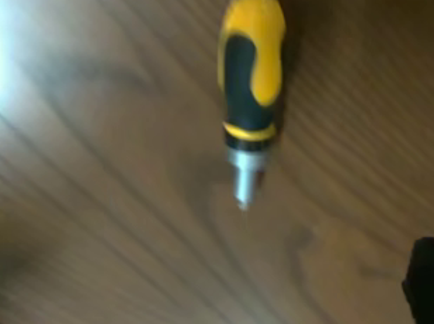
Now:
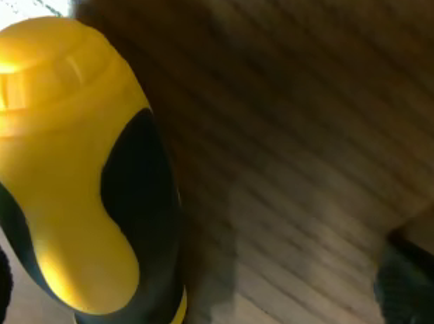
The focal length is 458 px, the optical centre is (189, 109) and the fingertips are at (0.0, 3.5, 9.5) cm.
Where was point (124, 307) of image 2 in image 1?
[265, 103]
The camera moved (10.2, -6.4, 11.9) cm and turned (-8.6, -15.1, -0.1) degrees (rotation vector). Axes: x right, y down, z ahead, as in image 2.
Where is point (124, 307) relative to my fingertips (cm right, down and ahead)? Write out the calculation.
In image 1: (265, 103)
Lens distortion: small
With the camera's turn undone = (265, 103) rotated by (8.6, 15.1, 0.1) degrees = (400, 30)
Disparity in y = 30 - 307 = -277 px
Pixels from centre = 30 - 109 = -79 px
Depth = (focal length * move down - pixels from centre * move ahead) / disparity = (458 * (-6.4) - (-79) * 11.9) / (-277) = (-2931.2 - (-940.1)) / (-277) = -1991.1 / (-277) = 7.2 cm
Right of the camera = (x - centre x) * depth / focal length = (124 - 189) * 7.2 / 458 = -1.0 cm
Down from the camera = (y - centre y) * depth / focal length = (307 - 109) * 7.2 / 458 = 3.1 cm
Offset = (right, down, depth) - fingertips = (-1.0, 3.1, 7.2) - (0.0, 3.5, 9.5) = (-1.0, -0.4, -2.3) cm
Between the fingers? maybe
